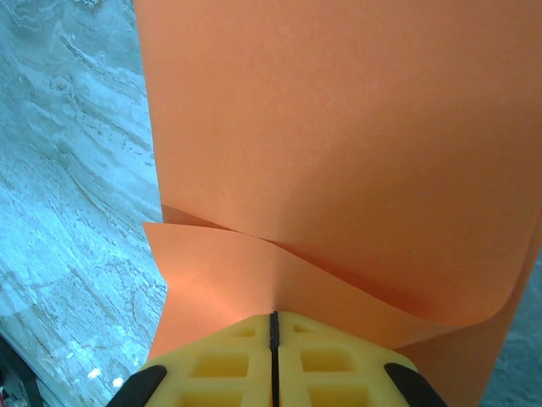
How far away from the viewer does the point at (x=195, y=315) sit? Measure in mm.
~115mm
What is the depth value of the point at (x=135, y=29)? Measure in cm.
~9.4cm
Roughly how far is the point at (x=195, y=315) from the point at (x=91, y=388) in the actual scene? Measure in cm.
~16.0cm
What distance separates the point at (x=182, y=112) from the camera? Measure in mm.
~91mm
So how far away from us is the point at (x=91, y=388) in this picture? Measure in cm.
~21.5cm
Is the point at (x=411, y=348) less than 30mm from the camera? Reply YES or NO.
NO
